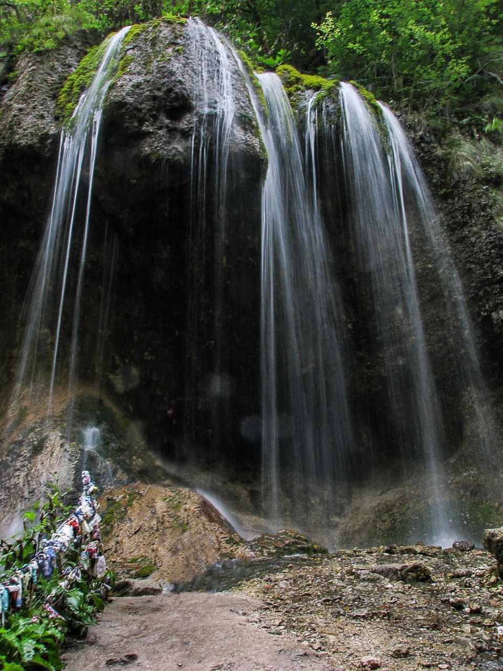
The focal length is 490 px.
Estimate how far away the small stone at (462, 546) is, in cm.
641.8
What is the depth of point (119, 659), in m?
3.002
